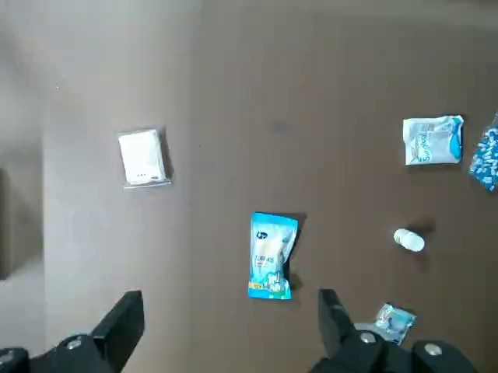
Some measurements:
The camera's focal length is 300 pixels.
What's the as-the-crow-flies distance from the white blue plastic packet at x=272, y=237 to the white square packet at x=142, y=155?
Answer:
Approximately 30.0 centimetres.
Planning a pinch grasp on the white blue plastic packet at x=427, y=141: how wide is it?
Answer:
Probably around 10.3 centimetres.
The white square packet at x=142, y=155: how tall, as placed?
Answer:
I'd say 2.4 centimetres.
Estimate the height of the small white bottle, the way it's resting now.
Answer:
It stands 5.9 centimetres high.
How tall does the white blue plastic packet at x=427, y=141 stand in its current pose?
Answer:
It stands 2.0 centimetres high.
